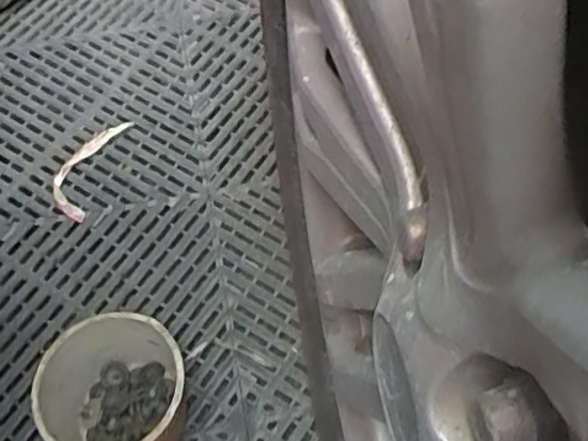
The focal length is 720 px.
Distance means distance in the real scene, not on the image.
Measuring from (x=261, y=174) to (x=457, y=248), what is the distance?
0.438 m

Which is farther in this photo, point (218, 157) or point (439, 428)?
point (218, 157)

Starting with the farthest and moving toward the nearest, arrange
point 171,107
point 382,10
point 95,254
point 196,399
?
1. point 171,107
2. point 95,254
3. point 196,399
4. point 382,10

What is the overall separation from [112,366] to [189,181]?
0.575 ft

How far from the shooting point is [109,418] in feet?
1.689

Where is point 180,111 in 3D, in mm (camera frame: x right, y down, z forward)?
(-102, -98, 654)

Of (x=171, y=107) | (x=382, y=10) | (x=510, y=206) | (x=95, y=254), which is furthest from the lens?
(x=171, y=107)

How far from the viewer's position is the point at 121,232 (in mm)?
601

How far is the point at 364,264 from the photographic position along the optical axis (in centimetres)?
34.2

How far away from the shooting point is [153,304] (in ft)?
1.863

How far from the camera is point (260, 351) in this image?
0.555m

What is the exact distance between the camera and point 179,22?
0.701 m

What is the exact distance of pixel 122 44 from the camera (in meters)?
0.692

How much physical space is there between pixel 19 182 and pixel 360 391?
381 millimetres

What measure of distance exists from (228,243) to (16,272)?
17.2 centimetres

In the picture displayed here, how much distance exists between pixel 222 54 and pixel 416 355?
521 millimetres

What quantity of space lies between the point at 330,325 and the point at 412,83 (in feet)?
0.794

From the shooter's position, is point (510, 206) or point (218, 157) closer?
point (510, 206)

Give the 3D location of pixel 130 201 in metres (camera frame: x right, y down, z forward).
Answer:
(-0.138, -0.016, 0.611)

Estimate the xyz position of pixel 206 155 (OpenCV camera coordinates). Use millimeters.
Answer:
(-76, -56, 634)

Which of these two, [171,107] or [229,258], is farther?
[171,107]

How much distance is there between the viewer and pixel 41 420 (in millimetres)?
445

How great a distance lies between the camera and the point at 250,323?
0.564 metres
